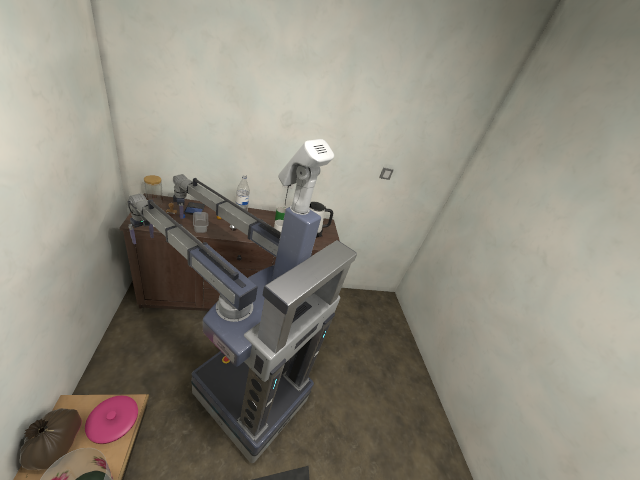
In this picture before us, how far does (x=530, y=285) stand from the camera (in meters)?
1.615

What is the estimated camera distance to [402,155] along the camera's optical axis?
2.108 m

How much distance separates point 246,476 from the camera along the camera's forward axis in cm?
157.7

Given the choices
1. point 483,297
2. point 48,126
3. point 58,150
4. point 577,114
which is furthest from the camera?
point 483,297

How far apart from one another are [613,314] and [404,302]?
5.508 ft

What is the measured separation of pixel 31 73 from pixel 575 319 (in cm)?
253.8

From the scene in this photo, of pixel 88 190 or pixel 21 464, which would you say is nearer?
pixel 21 464

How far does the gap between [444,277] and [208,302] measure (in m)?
1.847

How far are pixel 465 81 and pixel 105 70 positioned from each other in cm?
210.8

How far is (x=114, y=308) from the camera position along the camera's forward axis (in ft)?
6.918

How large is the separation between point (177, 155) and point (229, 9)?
89.2cm

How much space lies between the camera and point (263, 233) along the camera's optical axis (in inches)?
54.92

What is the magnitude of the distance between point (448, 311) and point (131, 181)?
2466mm

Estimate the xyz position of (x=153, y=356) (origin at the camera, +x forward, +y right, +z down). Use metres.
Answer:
(1.954, -1.114, 0.779)

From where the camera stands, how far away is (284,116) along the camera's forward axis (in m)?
1.849

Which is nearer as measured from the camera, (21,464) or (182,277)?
(21,464)

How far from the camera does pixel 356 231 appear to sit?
2489 mm

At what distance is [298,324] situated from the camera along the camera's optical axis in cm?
120.3

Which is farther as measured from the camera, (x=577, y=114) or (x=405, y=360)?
(x=405, y=360)

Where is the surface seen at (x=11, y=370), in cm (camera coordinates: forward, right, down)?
(119.8, -126.6, 53.5)

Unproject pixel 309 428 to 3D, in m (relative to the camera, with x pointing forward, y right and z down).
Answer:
(1.835, -0.066, 1.185)

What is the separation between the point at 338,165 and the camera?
2.098 meters

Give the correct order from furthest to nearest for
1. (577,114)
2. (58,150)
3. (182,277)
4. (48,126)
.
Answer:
(182,277) > (577,114) > (58,150) > (48,126)
